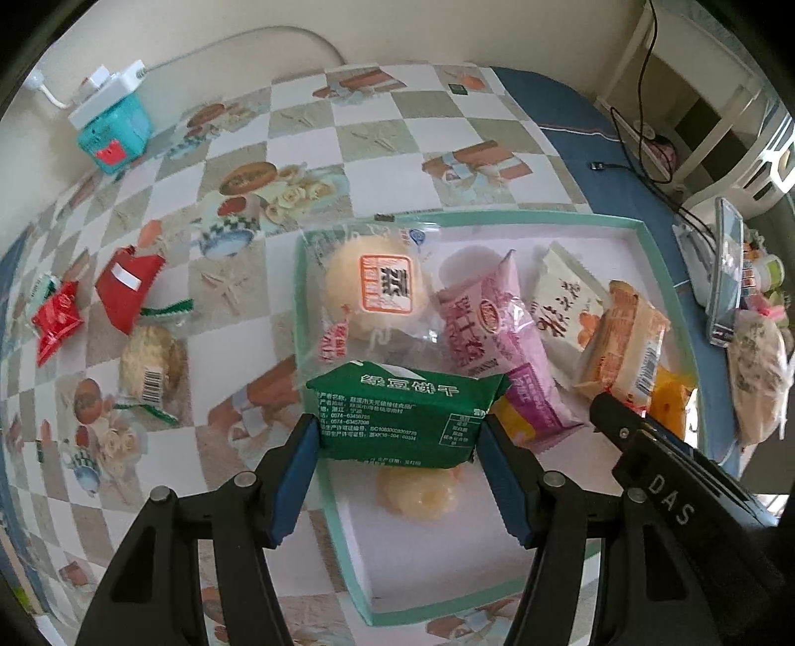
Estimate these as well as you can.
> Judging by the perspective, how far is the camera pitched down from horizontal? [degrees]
72
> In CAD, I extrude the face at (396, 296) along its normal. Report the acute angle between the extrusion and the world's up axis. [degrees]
23
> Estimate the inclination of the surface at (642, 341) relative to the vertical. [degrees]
71
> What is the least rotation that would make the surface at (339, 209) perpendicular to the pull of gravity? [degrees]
0
